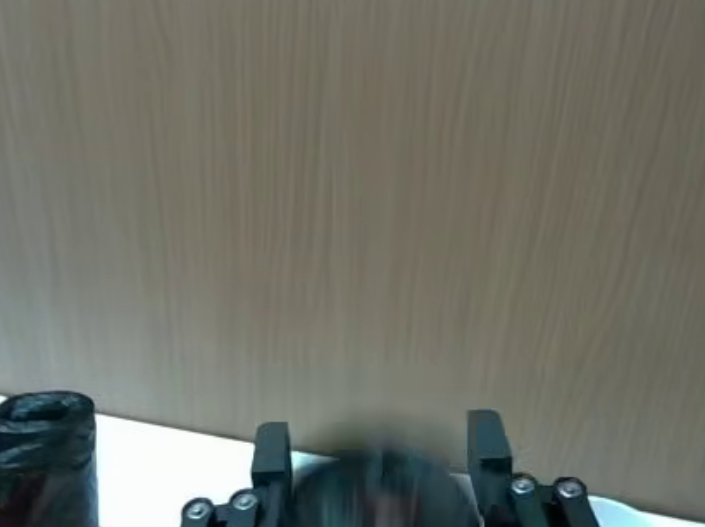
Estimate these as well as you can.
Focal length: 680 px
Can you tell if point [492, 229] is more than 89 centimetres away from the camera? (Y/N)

N.

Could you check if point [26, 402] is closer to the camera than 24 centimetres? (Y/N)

N.

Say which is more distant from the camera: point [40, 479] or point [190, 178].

Point [190, 178].

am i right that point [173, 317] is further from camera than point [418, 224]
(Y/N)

Y.

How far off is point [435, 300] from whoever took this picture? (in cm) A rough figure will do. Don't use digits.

Forty-five centimetres.

